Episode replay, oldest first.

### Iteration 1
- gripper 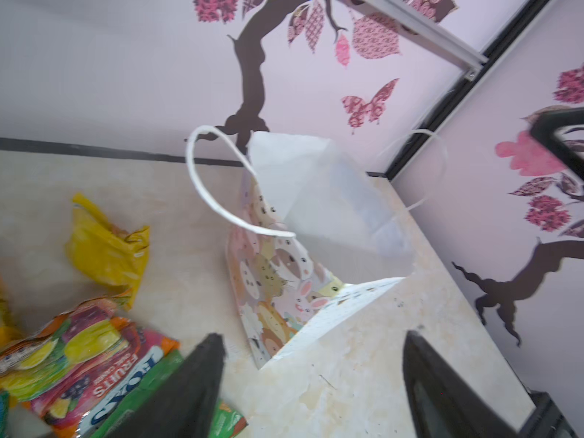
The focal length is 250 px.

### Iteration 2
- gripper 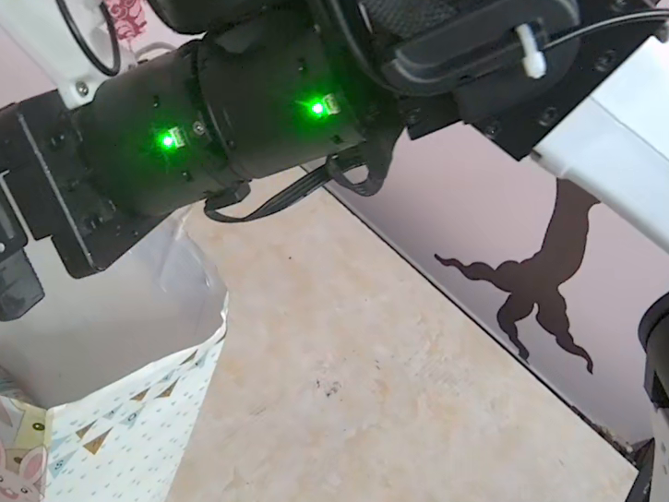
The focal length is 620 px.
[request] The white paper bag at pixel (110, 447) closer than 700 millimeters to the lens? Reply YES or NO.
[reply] YES
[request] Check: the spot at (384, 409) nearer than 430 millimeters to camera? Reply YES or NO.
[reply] NO
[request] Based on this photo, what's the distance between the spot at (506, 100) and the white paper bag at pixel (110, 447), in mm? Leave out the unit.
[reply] 252
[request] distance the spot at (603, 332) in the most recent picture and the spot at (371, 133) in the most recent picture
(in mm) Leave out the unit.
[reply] 710
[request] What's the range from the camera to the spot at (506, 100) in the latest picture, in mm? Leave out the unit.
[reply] 197
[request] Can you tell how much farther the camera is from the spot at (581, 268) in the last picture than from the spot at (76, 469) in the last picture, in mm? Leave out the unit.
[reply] 523
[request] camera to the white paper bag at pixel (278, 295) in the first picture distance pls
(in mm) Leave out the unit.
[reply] 279
